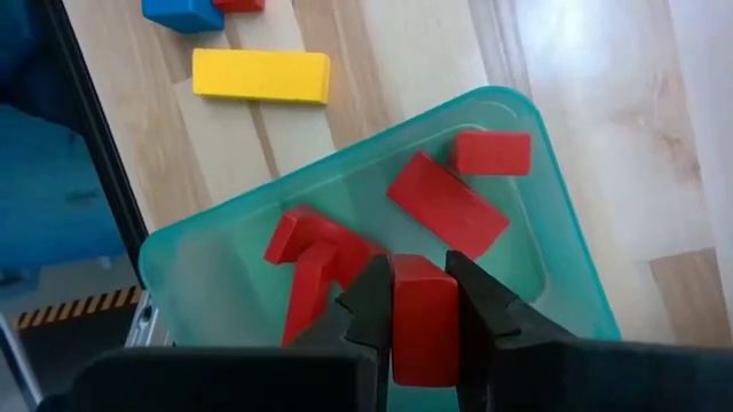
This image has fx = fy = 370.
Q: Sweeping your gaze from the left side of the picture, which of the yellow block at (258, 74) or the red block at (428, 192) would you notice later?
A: the red block
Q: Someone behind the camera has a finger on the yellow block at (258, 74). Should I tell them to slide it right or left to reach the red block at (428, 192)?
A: right
